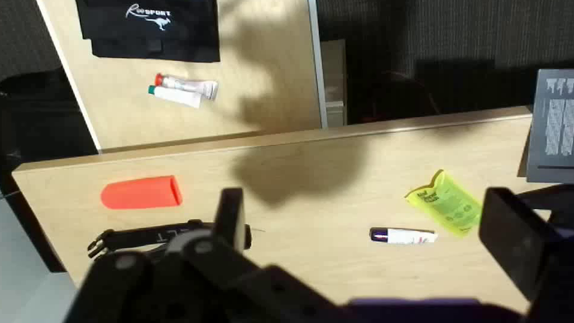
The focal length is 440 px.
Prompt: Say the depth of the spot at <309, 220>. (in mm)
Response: 595 mm

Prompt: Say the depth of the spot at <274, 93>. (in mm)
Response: 585 mm

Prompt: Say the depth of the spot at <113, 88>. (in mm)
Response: 603 mm

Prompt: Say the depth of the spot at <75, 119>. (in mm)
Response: 1229 mm

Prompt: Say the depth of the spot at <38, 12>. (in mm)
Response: 1260 mm

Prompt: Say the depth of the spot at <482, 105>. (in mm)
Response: 1304 mm

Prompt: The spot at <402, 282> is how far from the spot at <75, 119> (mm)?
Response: 1004 mm

